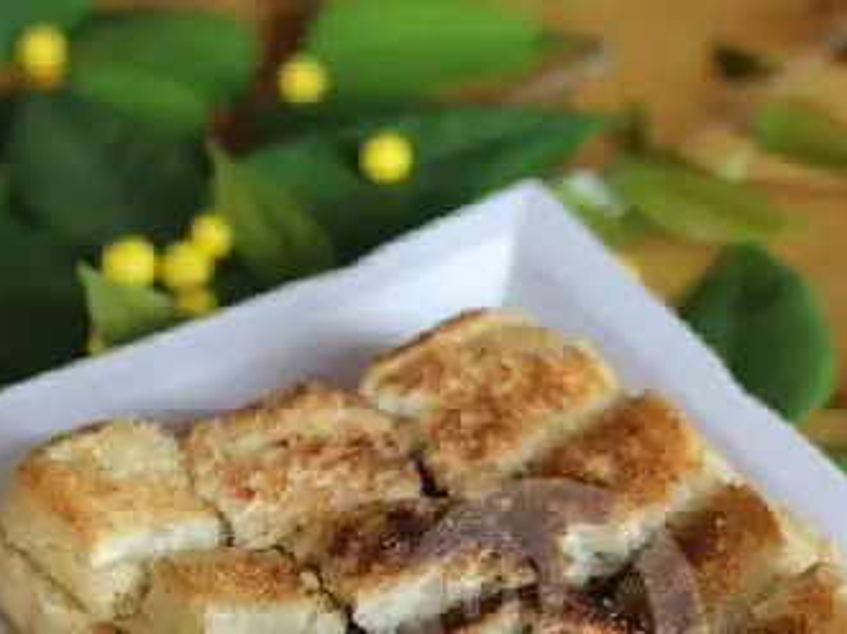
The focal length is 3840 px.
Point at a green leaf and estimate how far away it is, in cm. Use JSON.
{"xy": [436, 172], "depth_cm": 67.0}
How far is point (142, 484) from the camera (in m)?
0.567
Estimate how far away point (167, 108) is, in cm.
67.8
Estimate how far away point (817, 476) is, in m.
0.590
